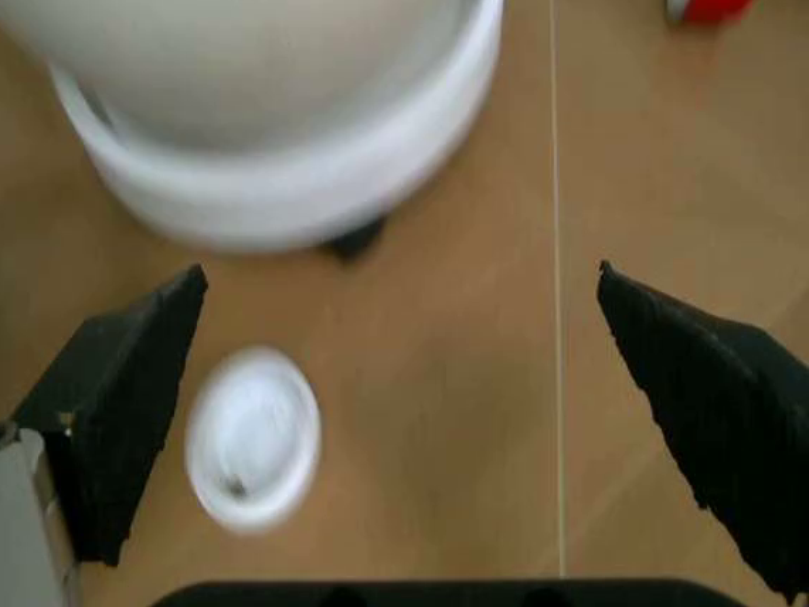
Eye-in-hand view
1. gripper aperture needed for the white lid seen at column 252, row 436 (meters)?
0.099 m
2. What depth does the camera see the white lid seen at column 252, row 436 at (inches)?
13.1 in
